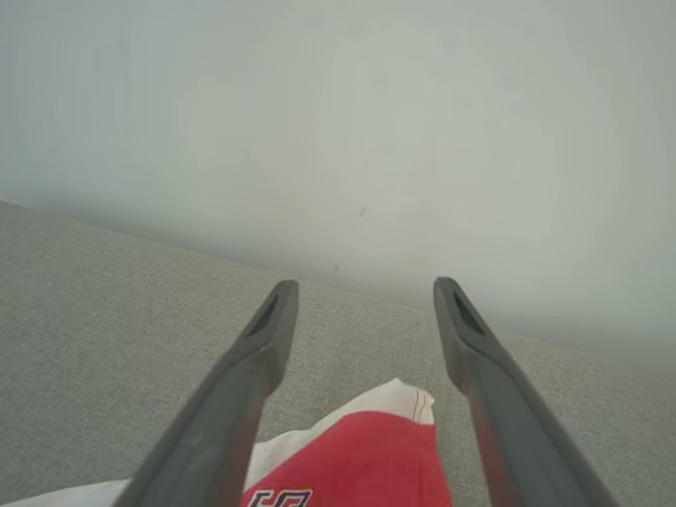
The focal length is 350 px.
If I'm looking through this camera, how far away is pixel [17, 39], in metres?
0.420
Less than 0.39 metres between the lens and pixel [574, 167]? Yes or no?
Yes.
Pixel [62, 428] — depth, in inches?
7.8
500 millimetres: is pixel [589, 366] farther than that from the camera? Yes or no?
No.
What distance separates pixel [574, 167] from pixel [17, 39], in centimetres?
59.9
